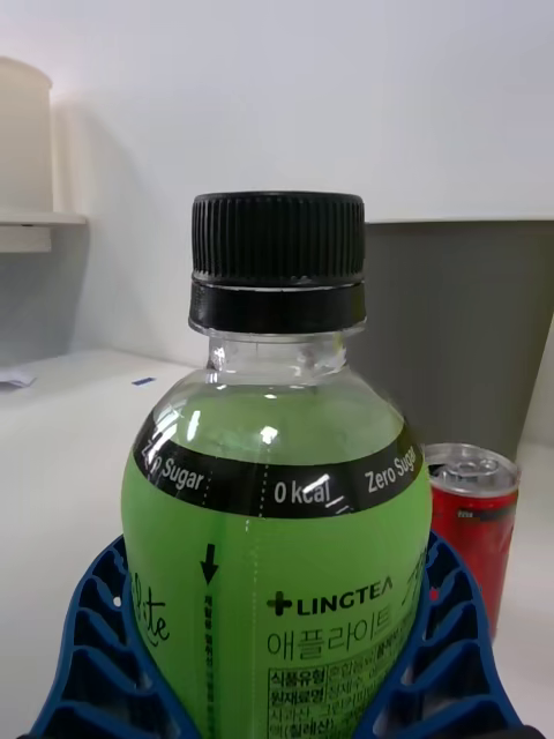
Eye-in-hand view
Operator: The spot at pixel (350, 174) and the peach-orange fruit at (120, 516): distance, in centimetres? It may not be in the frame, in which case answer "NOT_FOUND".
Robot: NOT_FOUND
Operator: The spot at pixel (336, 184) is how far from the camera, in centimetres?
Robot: Approx. 55.4 cm.
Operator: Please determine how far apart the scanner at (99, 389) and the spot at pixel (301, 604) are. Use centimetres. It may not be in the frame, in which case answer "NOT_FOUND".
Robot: NOT_FOUND
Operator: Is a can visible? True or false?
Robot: True.
